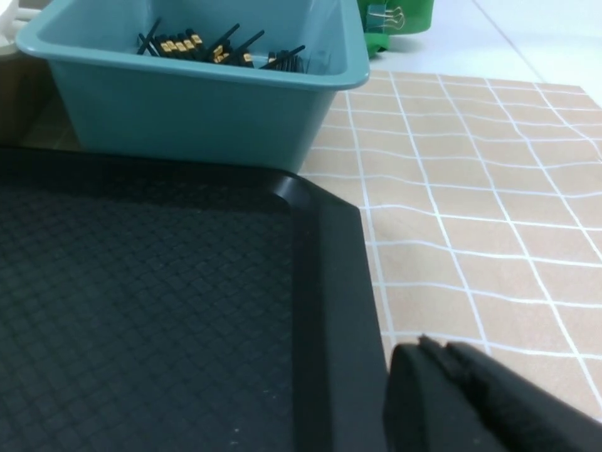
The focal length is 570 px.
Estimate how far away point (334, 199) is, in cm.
37.5
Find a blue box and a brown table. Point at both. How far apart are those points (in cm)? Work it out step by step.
Blue box: pixel (187, 119), depth ≈ 39.9 cm
Brown table: pixel (488, 208), depth ≈ 42.2 cm
Gap across the image ≈ 23.0 cm
Depth gap = 42.2 − 39.9 = 2.3 cm
Total distance = √(gap across the image² + depth gap²) = √(23.0² + 2.3²) = 23.1 cm
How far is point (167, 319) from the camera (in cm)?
31.8
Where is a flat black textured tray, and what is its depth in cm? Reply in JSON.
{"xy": [62, 282], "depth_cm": 33.8}
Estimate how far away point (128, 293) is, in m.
0.333
